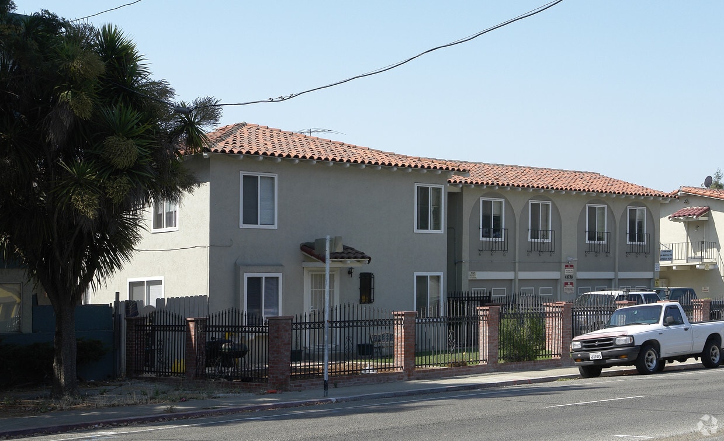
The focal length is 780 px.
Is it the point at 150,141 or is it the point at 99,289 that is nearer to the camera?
the point at 150,141

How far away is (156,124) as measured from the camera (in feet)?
51.1

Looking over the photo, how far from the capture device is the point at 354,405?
14891 millimetres

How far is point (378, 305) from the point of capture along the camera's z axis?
24.9 m

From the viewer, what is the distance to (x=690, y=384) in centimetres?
1606

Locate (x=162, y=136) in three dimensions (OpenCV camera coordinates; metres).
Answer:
(-3.99, -1.67, 15.62)

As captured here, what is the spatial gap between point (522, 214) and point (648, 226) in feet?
24.8

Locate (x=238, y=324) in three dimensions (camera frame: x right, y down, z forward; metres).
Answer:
(-2.86, 2.40, 18.09)

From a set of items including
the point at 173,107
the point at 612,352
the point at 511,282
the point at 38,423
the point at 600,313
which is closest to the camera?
the point at 38,423

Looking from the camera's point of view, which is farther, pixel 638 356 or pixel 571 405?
pixel 638 356

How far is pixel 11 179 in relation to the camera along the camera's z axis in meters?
14.0

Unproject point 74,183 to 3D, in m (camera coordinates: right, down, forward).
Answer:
(-5.05, -0.65, 13.77)

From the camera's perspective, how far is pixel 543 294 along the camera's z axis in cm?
3172

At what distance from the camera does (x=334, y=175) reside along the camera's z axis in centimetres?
2412

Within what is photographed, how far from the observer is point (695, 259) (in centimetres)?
4188

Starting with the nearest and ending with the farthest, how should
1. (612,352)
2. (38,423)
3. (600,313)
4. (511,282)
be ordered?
(38,423) → (612,352) → (600,313) → (511,282)

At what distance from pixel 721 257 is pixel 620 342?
25718 mm

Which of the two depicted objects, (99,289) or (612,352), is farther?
(99,289)

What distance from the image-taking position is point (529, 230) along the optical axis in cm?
3120

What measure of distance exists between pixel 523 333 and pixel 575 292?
12137 mm

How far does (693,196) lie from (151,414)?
36.4 meters

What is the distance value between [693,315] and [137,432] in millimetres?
20290

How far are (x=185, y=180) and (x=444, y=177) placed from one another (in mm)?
12191
